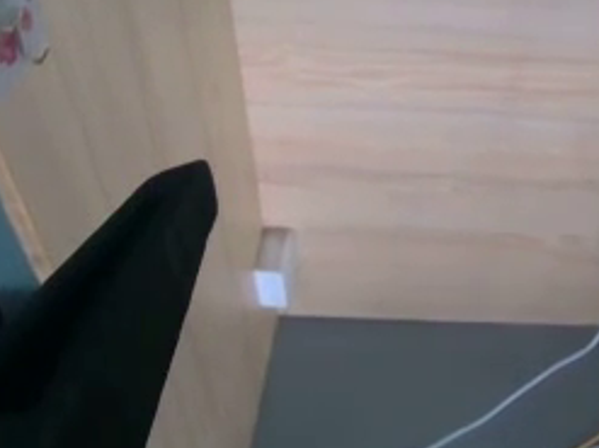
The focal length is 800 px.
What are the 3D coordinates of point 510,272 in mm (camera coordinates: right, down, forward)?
(338, 81, 1250)

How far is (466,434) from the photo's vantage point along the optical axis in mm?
1219

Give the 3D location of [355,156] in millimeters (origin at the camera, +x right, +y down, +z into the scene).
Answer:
(80, -90, 1110)

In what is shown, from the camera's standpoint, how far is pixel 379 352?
52.32 inches

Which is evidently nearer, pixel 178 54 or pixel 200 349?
pixel 178 54

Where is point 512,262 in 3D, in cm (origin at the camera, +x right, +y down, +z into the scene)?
(33.6, 6.5, 123.0)

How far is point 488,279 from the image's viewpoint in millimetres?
1266

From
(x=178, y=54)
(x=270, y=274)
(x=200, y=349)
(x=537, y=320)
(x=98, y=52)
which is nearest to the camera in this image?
(x=98, y=52)

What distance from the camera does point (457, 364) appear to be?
129.8 centimetres

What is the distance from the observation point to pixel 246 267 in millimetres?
1133

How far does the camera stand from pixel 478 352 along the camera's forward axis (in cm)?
130.7

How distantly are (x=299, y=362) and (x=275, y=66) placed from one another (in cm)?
52.6

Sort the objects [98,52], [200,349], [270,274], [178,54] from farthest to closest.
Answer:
1. [270,274]
2. [200,349]
3. [178,54]
4. [98,52]

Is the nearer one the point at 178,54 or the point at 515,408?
the point at 178,54

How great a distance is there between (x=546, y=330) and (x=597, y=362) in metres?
0.100

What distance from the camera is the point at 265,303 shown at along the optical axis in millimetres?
1213

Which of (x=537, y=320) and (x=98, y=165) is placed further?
(x=537, y=320)

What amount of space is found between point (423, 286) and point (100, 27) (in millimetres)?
799

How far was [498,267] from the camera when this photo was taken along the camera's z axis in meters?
1.244

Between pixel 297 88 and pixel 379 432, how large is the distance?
54.8 centimetres

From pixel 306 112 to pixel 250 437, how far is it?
506 millimetres

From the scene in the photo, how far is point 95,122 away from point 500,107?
0.569 meters

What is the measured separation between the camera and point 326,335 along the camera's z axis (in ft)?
4.462
